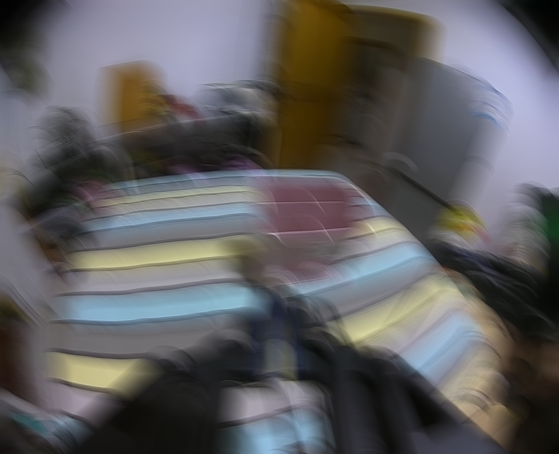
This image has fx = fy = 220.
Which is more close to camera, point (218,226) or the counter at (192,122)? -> Point (218,226).
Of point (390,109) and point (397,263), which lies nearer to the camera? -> Point (397,263).
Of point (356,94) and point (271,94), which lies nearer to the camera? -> Point (271,94).
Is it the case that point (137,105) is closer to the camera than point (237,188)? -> No.
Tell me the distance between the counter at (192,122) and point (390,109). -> About 2613 millimetres.
